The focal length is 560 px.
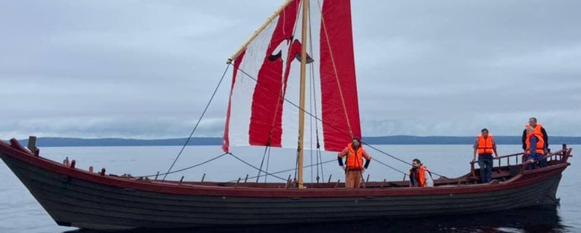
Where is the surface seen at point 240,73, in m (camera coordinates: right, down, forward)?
(-1.78, -1.54, 19.89)

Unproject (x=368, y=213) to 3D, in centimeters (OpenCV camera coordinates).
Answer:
(288, 355, 2068)

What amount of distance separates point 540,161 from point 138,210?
17.7m

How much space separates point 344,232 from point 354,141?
334 centimetres

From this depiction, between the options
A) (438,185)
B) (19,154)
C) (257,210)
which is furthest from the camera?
(438,185)

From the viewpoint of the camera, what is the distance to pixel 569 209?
29.0 metres

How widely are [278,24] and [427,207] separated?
9.05 m

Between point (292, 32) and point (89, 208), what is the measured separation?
356 inches

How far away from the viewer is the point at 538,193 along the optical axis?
1011 inches

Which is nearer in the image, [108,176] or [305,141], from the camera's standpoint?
[108,176]

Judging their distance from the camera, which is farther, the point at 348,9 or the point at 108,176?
the point at 348,9

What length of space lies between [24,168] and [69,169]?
1.22 meters

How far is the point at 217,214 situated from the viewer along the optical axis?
18.5 meters

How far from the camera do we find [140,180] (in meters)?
17.9

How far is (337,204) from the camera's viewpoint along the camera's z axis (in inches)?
785

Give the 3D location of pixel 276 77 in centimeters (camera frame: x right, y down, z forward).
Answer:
(-52, -142, 2035)

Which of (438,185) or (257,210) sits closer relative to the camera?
(257,210)

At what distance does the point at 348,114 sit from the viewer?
21.6m

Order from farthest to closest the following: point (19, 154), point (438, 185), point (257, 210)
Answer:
point (438, 185), point (257, 210), point (19, 154)

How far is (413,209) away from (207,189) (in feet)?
27.1

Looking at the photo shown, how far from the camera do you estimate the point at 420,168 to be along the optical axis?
23.2 m

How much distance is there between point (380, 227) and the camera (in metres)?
20.9

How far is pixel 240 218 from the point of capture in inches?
740
